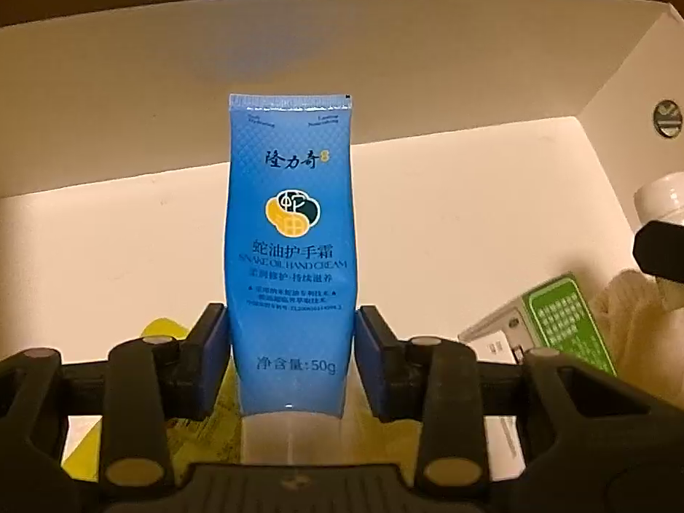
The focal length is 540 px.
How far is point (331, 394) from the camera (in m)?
0.15
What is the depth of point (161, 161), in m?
0.24
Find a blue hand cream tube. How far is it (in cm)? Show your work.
Location: (290, 246)
Edges: (225, 278), (355, 278)
Apparent size = 355 − 225 = 130 px
Real size ≈ 3.9 cm
Depth = focal length × real size / apparent size = 540 × 3.9 / 130 = 16.2 cm
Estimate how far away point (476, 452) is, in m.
0.06
